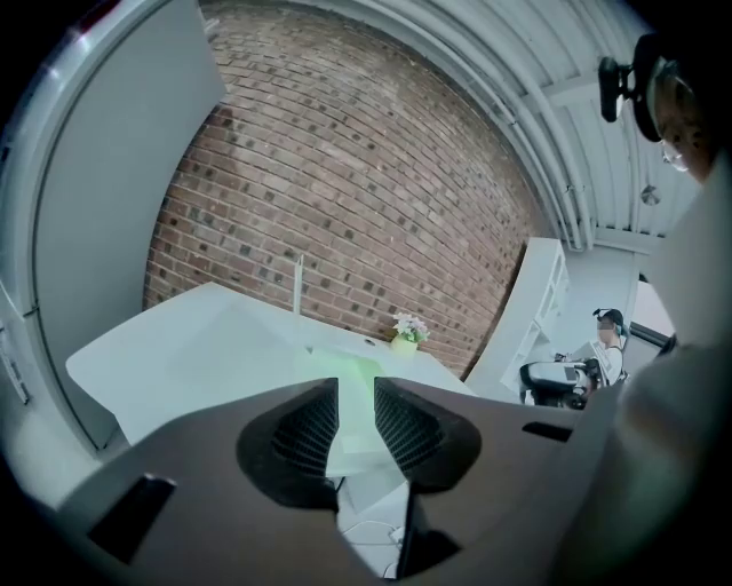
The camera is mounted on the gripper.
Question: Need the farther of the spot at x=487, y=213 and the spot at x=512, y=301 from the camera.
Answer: The spot at x=512, y=301.

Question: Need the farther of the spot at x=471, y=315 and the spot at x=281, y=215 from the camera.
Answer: The spot at x=471, y=315.

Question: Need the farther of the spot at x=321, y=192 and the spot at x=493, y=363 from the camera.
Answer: The spot at x=493, y=363.

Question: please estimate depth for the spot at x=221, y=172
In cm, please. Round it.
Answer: 48 cm.

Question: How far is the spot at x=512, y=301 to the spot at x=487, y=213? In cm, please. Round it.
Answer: 70 cm.

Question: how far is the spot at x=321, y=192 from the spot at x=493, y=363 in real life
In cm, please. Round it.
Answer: 154 cm.

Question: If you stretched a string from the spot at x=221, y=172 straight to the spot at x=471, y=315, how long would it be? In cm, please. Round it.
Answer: 160 cm.

